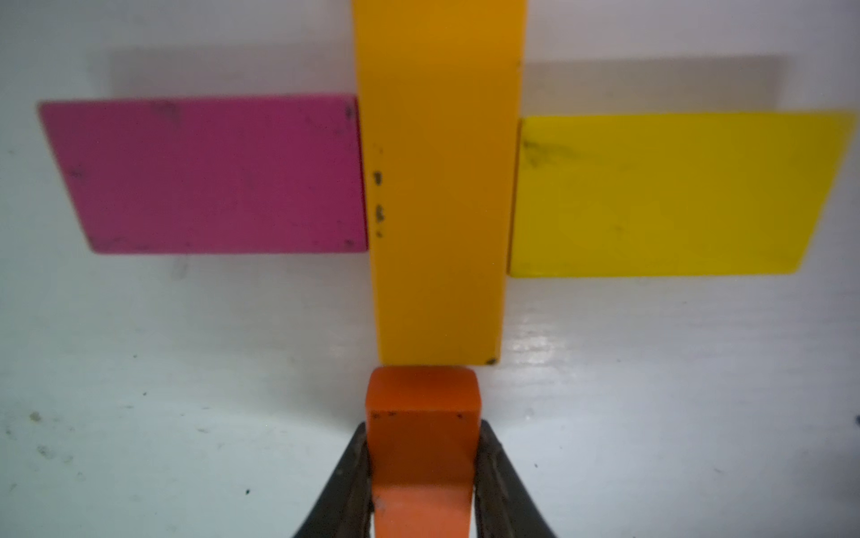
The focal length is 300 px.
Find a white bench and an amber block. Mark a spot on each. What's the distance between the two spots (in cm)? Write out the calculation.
White bench: at (187, 373), depth ≈ 9.2 cm
Amber block: at (437, 187), depth ≈ 5.8 cm
Gap across the image ≈ 8.8 cm
Depth gap = 9.2 - 5.8 = 3.4 cm
Distance = √(gap across the image² + depth gap²) = √(8.8² + 3.4²) = 9.4 cm
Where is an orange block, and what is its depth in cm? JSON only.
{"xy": [421, 466], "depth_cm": 8.0}
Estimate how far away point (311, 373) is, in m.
0.092
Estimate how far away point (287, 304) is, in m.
0.084
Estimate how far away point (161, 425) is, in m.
0.100
